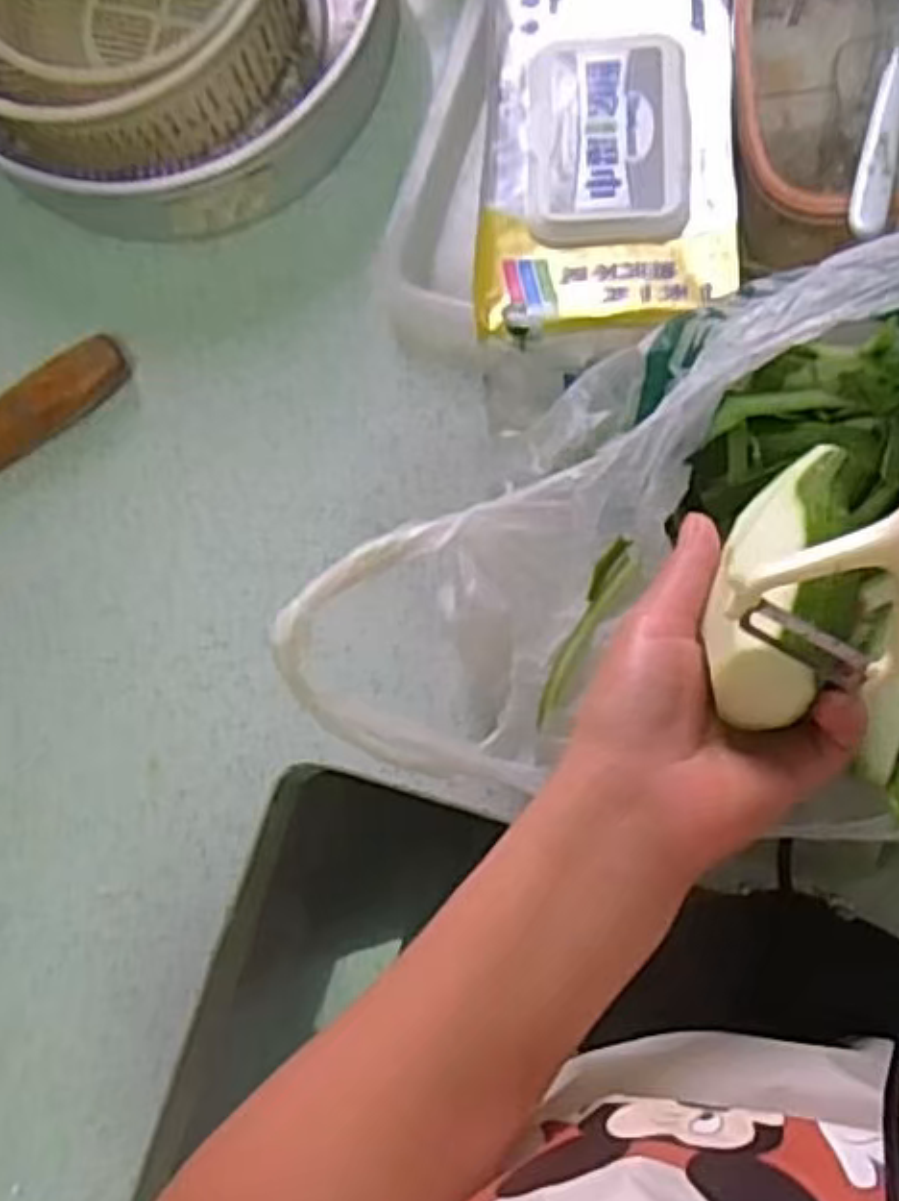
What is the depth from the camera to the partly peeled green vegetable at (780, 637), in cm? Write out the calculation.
Edges: (782, 470), (782, 731)
Actual size across the line of sight ~ 8.6 cm
Size in pixels = 731 - 470 = 261 px
Focal length ~ 1140 px
Distance from the camera = focal length * actual size / size in pixels = 1140 * 8.6 / 261 = 37.6 cm
